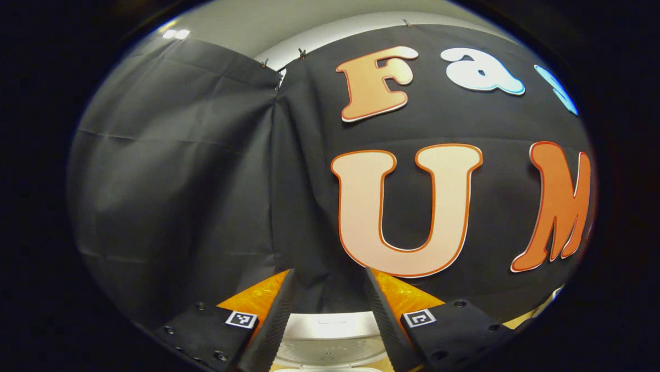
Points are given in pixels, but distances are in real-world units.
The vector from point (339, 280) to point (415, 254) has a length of 21.7 cm.
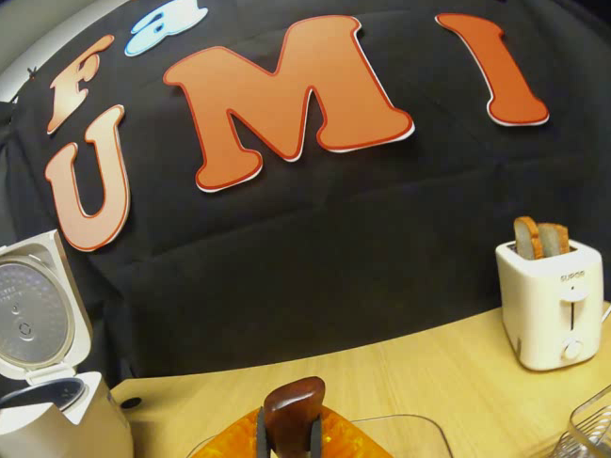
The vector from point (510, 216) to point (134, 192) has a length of 68.6 cm.
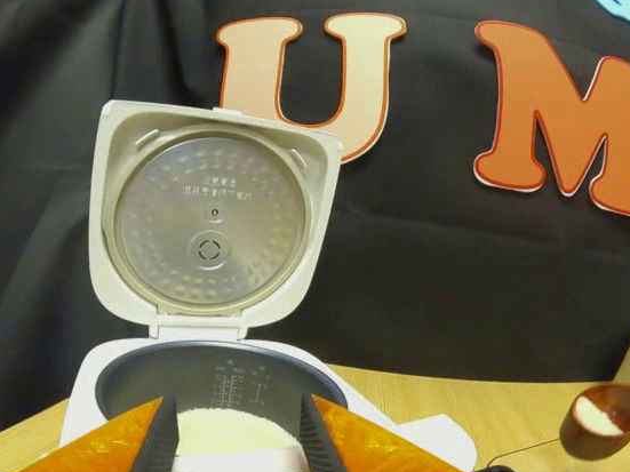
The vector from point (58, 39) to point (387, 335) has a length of 90.5 cm.
